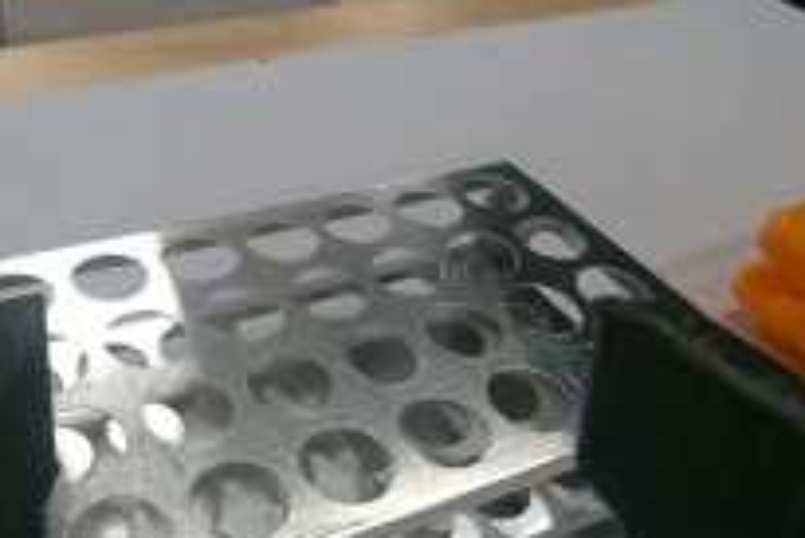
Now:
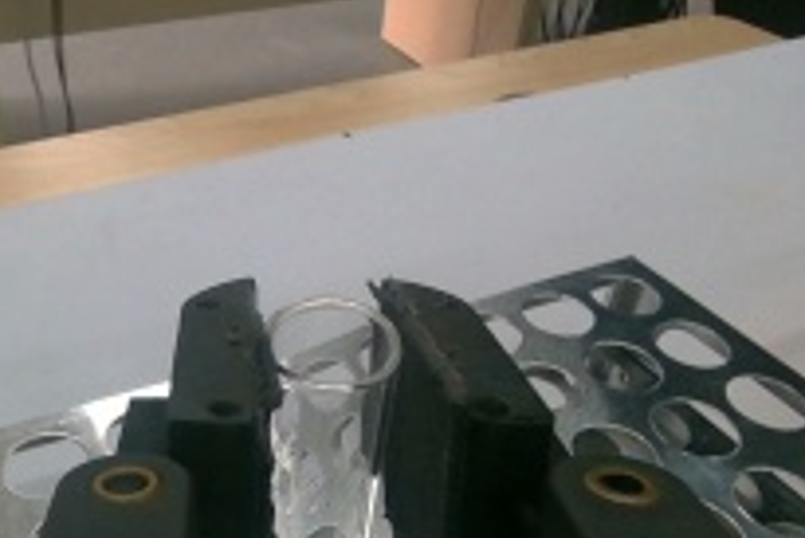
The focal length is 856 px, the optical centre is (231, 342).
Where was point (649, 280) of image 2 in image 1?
[521, 183]
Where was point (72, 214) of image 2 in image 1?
out of view
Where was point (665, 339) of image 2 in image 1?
[529, 236]
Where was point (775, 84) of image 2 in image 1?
[681, 34]
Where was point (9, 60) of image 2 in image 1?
out of view
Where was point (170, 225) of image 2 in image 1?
[79, 136]
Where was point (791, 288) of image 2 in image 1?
[672, 219]
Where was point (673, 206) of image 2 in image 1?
[572, 140]
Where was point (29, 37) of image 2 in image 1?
out of view
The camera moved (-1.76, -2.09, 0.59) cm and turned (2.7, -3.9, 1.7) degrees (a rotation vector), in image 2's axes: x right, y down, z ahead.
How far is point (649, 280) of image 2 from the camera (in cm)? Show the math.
Match in image 1: (521, 183)
Lens distortion: small
With the camera's turn undone = (521, 183) rotated by (-2.7, 3.9, -1.7) degrees = (581, 211)
Parallax in y = 211 - 280 = -69 px
Pixels from centre = 211 - 342 = -131 px
Depth = (focal length * move down - pixels from centre * move ahead) / parallax = (856 * (-2.09) - (-131) * 0.59) / (-69) = (-1789.04 - (-77.29)) / (-69) = -1711.75 / (-69) = 24.8 cm
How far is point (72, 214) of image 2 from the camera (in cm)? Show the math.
Match in image 1: out of view, so can't triangulate
Depth by eye: about 40.5 cm
